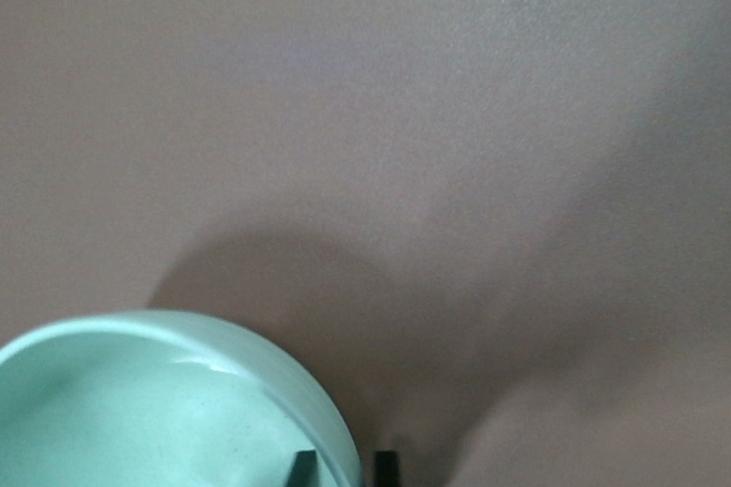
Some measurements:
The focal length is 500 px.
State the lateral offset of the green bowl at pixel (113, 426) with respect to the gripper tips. Left 8.4 cm
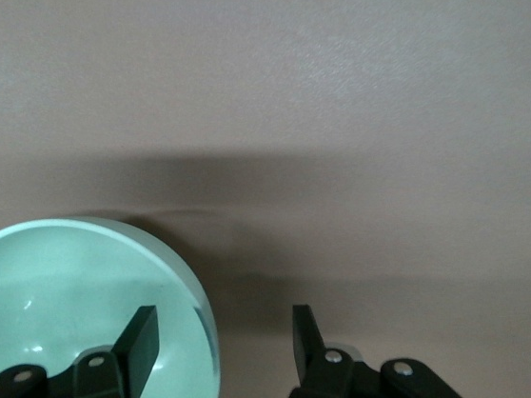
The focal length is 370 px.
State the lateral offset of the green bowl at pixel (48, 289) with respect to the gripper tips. Left 10.1 cm
